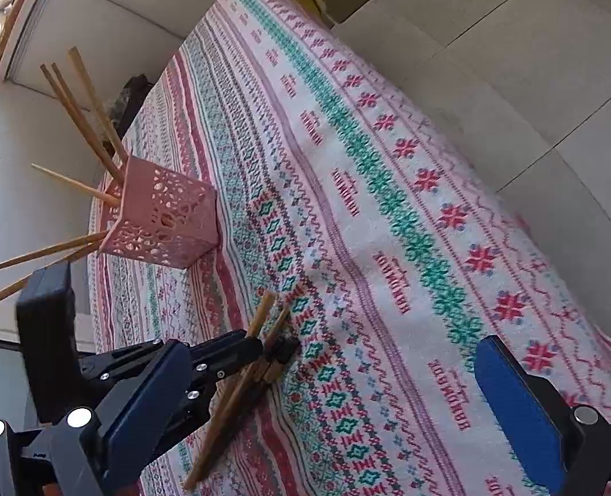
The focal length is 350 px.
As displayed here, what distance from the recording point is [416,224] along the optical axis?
188 mm

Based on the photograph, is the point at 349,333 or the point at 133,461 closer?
the point at 133,461

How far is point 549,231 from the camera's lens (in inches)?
15.36

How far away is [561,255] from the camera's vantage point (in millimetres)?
374

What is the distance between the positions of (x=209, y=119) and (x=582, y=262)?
0.507 m

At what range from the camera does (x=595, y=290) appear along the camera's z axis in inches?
13.16

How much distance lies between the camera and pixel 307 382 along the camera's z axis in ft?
0.723

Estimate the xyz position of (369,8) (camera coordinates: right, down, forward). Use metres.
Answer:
(0.144, -0.584, 0.705)

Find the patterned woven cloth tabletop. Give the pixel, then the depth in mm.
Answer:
[396, 232], 196 mm

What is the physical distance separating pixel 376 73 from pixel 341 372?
0.229m

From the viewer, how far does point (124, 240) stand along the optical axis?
0.280 meters

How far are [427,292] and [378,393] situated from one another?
2.50 inches

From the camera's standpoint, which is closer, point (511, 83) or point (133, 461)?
point (133, 461)

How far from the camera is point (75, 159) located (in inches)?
35.13

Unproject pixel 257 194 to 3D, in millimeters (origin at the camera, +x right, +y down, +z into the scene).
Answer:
(-40, -44, 287)

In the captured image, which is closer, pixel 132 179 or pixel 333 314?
pixel 333 314

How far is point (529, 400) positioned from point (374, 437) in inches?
5.10

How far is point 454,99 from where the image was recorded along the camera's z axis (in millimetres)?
523
